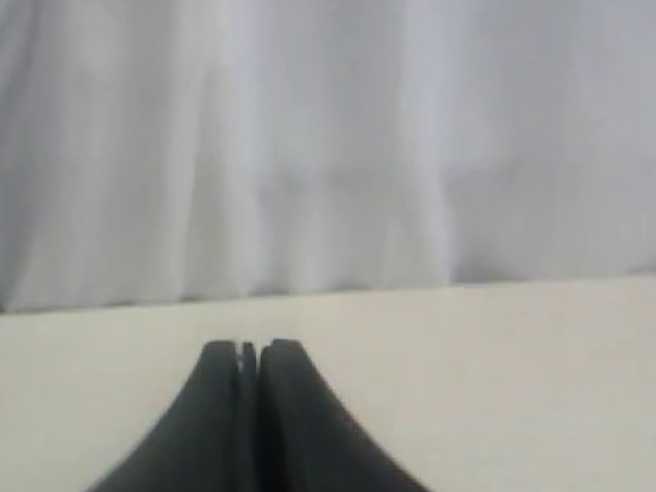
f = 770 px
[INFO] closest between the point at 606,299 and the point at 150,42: The point at 150,42
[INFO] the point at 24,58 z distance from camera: 24.3 in
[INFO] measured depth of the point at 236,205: 26.5 in
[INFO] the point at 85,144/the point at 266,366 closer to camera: The point at 266,366
